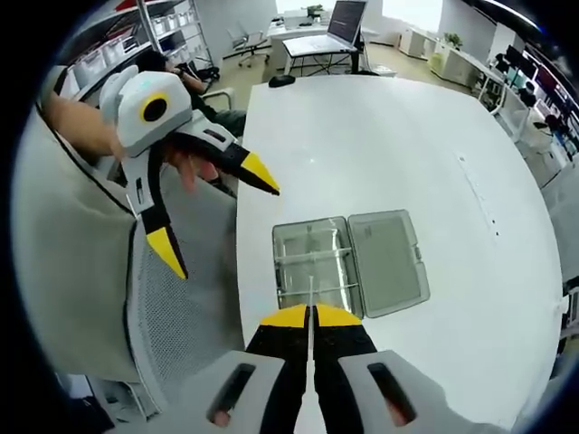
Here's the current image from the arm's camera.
Relative to the camera, the spot at (259, 356) sits at a depth of fifty-three millimetres.
From the viewpoint of this photo, the spot at (186, 274) is one hundred thirty-five millimetres away.
The distance separating the spot at (226, 75) and the spot at (146, 220) is roughly three thousand seven hundred eleven millimetres.
Comparing the spot at (286, 91) and the spot at (451, 322), the more distant object is the spot at (286, 91).
Of the spot at (226, 75) and the spot at (146, 220), the more remote from the camera is the spot at (226, 75).
